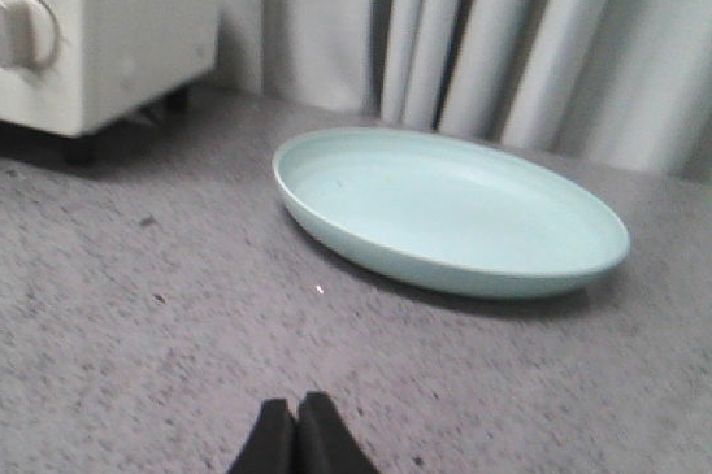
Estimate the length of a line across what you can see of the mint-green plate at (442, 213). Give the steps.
Physical span: about 19.0 cm
Edges: (274, 170), (621, 260)
Apparent span = sqrt((621 - 274)^2 + (260 - 170)^2) = 358 px
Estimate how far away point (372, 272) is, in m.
0.326
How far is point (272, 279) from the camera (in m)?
0.305
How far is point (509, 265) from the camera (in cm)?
34.6
